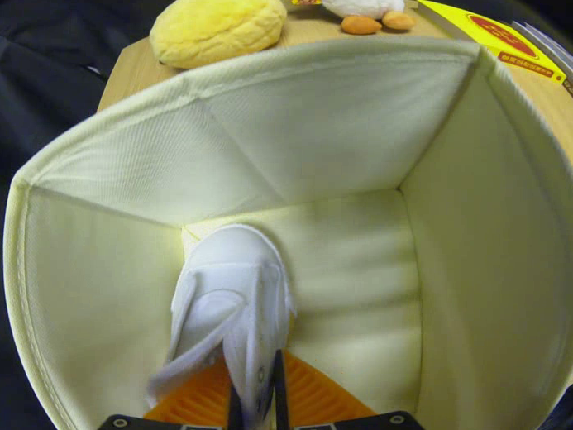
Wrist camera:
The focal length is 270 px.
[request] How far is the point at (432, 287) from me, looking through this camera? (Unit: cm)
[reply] about 16.9 cm
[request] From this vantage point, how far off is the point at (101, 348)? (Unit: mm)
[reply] about 110 mm
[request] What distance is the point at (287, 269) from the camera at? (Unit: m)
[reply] about 0.217 m
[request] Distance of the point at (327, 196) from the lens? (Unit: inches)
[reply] about 8.3 in
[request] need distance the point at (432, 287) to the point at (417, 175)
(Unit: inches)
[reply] about 3.5 in
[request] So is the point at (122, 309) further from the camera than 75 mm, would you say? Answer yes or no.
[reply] yes
